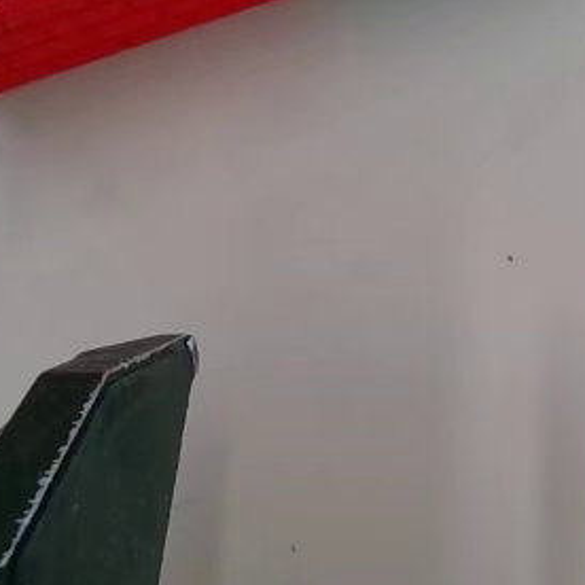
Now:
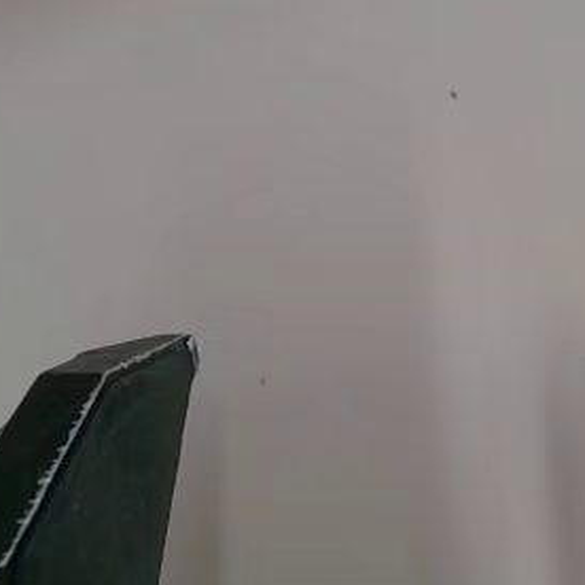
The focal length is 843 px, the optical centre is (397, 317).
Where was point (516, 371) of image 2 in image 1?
[556, 528]
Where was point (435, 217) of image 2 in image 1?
[495, 377]
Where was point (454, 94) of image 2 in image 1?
[523, 263]
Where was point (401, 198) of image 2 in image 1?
[466, 357]
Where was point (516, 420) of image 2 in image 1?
[552, 574]
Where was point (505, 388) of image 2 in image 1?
[545, 543]
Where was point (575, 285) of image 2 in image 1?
out of view
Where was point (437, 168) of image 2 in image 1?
[501, 331]
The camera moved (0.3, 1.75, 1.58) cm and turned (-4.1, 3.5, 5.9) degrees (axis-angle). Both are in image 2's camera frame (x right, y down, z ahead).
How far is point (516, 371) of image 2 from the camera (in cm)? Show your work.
Same point in image 1: (556, 528)
Lens distortion: small
With the camera's turn undone = (556, 528) rotated by (4.1, -3.5, -5.9) degrees = (519, 449)
Parallax in y = 449 - 371 = 78 px
Pixels from centre = 449 - 317 = 132 px
Depth = (focal length * move down - pixels from centre * move ahead) / parallax = (843 * 1.75 - 132 * 1.58) / 78 = (1475.25 - 208.56) / 78 = 1266.69 / 78 = 16.2 cm
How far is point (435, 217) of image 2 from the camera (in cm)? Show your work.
Same point in image 1: (495, 377)
Lens distortion: small
With the camera's turn undone = (495, 377) rotated by (4.1, -3.5, -5.9) degrees = (446, 309)
Parallax in y = 309 - 217 = 92 px
Pixels from centre = 309 - 317 = -8 px
Depth = (focal length * move down - pixels from centre * move ahead) / parallax = (843 * 1.75 - (-8) * 1.58) / 92 = (1475.25 - (-12.64)) / 92 = 1487.89 / 92 = 16.2 cm
